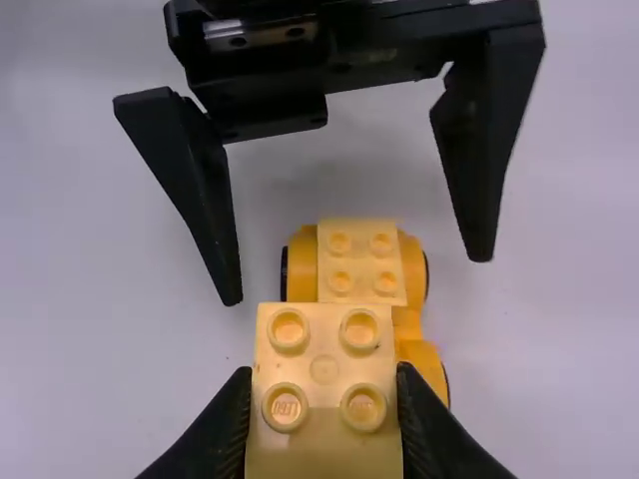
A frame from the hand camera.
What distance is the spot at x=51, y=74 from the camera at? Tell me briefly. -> It's about 259 millimetres away.
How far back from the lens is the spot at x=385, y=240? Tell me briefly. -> Somewhere near 151 millimetres.
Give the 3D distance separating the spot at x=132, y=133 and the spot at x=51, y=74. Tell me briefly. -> roughly 199 millimetres
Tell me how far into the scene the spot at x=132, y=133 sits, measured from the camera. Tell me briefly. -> Roughly 122 millimetres.
